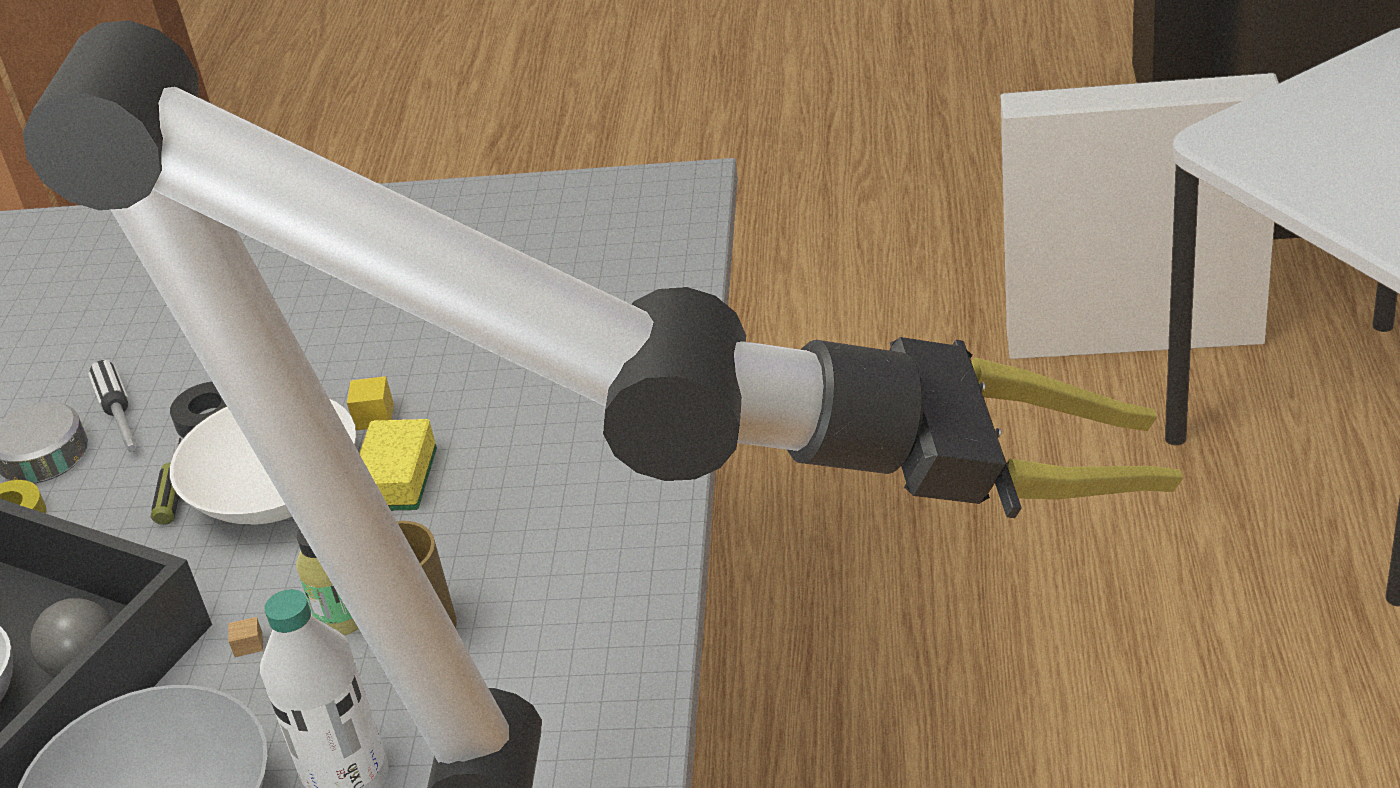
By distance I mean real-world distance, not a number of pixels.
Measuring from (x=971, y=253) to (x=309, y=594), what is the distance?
1.610m

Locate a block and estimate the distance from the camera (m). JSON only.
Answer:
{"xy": [369, 401], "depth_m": 1.769}

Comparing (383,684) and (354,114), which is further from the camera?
(354,114)

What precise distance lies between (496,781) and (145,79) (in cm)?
51.2

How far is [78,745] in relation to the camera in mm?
1460

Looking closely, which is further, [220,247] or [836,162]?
[836,162]

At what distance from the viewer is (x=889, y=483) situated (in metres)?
2.554

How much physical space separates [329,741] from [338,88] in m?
2.389

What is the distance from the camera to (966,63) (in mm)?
3391

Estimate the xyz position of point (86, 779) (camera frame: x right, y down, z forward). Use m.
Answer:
(-0.464, 0.292, 1.458)

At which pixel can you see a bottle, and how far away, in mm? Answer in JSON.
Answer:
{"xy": [319, 699], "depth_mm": 1365}

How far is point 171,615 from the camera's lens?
1559 mm

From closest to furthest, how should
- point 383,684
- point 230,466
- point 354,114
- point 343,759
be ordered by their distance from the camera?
point 343,759
point 383,684
point 230,466
point 354,114

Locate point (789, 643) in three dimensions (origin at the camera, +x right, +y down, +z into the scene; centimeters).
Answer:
(10.9, 30.4, 234.9)

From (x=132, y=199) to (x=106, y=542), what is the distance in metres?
0.690

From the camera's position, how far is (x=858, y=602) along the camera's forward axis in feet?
7.839

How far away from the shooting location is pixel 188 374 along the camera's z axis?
1892mm

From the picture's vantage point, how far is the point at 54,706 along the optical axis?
1.462 meters

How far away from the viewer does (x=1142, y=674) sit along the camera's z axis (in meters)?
2.243
